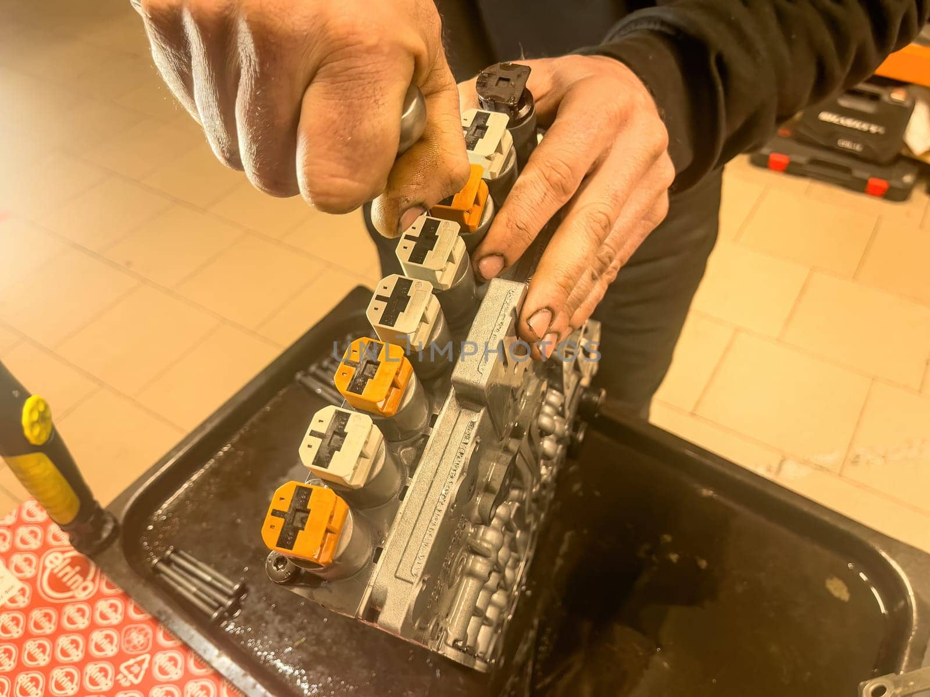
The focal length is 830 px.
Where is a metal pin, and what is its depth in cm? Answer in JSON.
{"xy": [206, 571], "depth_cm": 44.7}
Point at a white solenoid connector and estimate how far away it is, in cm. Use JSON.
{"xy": [440, 264], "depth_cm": 34.4}
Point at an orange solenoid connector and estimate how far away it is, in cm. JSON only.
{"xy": [305, 523], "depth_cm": 32.4}
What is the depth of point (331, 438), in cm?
33.1
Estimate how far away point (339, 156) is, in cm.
26.6
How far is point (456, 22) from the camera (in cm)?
52.1
